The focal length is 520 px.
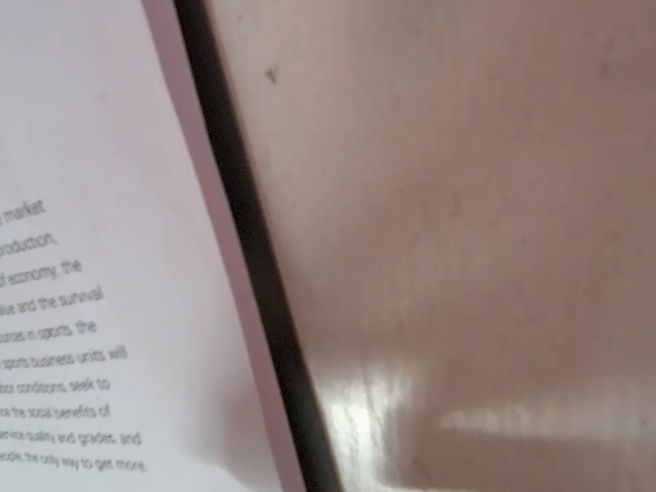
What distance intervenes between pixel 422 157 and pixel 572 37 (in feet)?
0.082

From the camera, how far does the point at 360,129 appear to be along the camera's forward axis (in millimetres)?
88

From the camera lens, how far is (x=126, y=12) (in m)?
0.090

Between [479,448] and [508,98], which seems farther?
[479,448]

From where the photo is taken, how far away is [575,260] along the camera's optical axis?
8.7 cm

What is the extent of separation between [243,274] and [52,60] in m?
0.054

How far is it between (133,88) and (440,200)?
0.191 feet

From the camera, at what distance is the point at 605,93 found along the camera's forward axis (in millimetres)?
79

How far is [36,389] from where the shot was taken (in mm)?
124

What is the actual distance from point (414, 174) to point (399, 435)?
0.161 ft

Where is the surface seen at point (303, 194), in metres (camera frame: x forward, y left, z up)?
(0.094, 0.005, 0.009)

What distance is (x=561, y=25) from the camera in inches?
3.03

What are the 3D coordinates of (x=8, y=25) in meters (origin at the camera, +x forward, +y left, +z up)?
(0.095, 0.063, 0.040)

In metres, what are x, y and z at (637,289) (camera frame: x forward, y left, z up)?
(0.086, -0.046, -0.006)

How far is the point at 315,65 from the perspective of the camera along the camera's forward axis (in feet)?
0.284

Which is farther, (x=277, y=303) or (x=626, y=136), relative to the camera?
(x=277, y=303)

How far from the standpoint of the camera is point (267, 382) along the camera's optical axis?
0.109m

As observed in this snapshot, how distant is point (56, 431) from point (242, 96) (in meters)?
0.096

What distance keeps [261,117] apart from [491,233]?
0.140 ft

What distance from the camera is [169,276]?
0.105 metres
